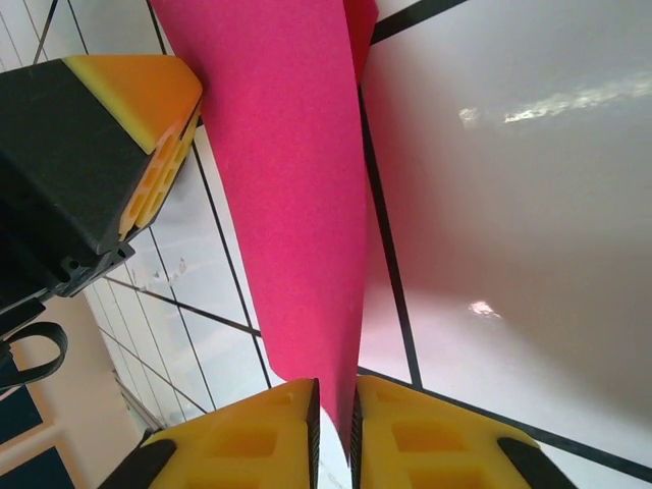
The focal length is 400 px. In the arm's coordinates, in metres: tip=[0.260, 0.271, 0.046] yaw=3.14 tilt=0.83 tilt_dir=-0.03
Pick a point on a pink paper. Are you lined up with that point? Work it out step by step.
Pink paper: pixel (272, 60)
Spot straight below the gripper: (424, 332)
Error right in the picture ≈ -0.049 m
Error up in the picture ≈ 0.071 m
Picture right, in the arm's axes = (cos(yaw), sin(yaw)) = (cos(3.14), sin(3.14)) = (-1.000, 0.002)
Picture up, in the arm's axes = (-sin(yaw), cos(yaw)) = (-0.002, -1.000)
Move = error right · picture right + error up · picture up = -0.049 · (-1.000, 0.002) + 0.071 · (-0.002, -1.000) = (0.049, -0.071) m
Goal = tip + move = (0.260, 0.271) + (0.049, -0.071) = (0.309, 0.200) m
Distance to move = √(0.049² + (-0.071)²) = 0.086 m
Lined up (within 0.02 m)? 0.086 ≥ 0.02, so no
